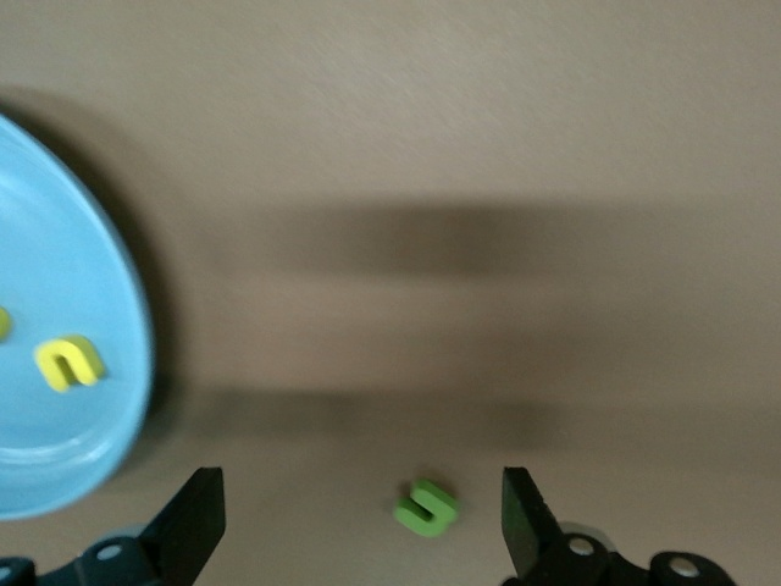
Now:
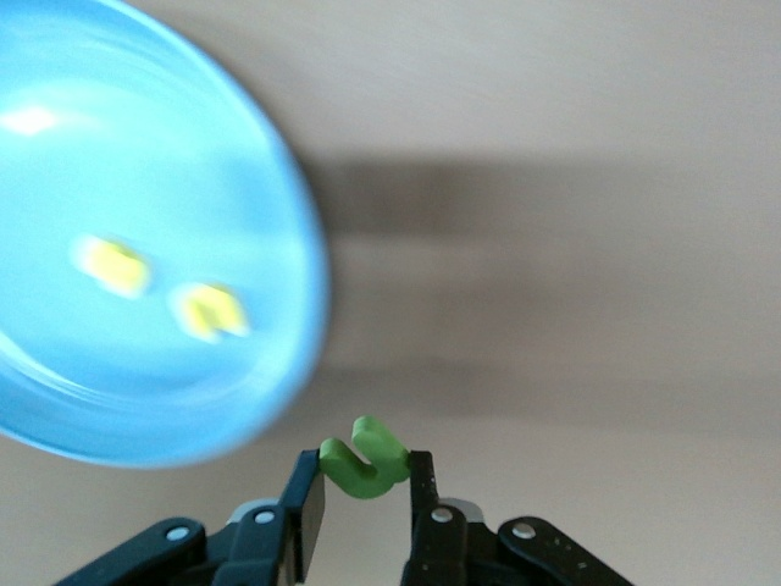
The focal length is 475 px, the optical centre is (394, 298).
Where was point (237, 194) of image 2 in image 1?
[81, 252]
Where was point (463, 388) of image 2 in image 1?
[321, 438]
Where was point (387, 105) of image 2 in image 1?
[213, 166]
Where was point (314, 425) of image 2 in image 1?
[184, 474]
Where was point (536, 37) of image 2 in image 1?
[341, 98]
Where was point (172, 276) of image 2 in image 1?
[33, 329]
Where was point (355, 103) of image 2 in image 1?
[184, 164]
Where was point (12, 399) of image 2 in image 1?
out of view
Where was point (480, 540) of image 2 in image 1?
on the gripper
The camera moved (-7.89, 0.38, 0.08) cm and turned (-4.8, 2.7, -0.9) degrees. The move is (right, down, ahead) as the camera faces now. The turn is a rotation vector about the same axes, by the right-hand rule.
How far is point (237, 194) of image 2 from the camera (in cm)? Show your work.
In image 1: (81, 252)
Lens distortion: small
With the camera's turn undone = (81, 252) rotated by (4.8, -2.7, 0.9) degrees = (45, 204)
Shift in x = 45 - 237 = -192 px
Pixels from centre = 45 - 394 = -349 px
Depth = (focal length * move right - pixels from centre * move ahead) / shift = (475 * (-7.89) - (-349) * 0.08) / (-192) = (-3747.75 - (-27.92)) / (-192) = -3719.83 / (-192) = 19.4 cm
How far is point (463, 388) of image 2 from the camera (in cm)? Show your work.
In image 1: (321, 438)
Lens distortion: small
With the camera's turn undone = (321, 438) rotated by (4.8, -2.7, 0.9) degrees = (298, 395)
Shift in x = 298 - 463 = -165 px
Pixels from centre = 298 - 394 = -96 px
Depth = (focal length * move right - pixels from centre * move ahead) / shift = (475 * (-7.89) - (-96) * 0.08) / (-165) = (-3747.75 - (-7.68)) / (-165) = -3740.07 / (-165) = 22.7 cm
